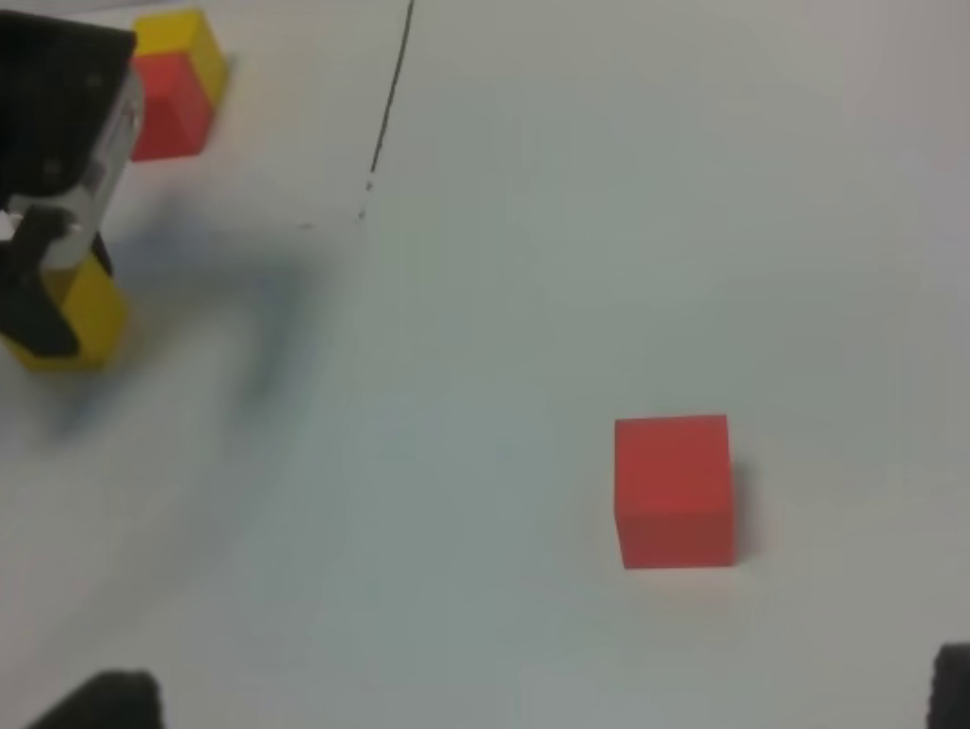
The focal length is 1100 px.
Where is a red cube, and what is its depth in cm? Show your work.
Location: (675, 489)
Edges: (672, 417), (677, 567)
Apparent span = sqrt((677 - 672)**2 + (567 - 417)**2) = 150 px
Actual span ~ 5.3 cm
Distance = focal length * actual span / apparent span = 1100 * 5.3 / 150 = 38.9 cm
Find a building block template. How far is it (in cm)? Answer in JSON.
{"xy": [172, 82], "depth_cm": 56.4}
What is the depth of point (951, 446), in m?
0.404
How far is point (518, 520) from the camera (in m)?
0.416
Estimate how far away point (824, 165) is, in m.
0.506
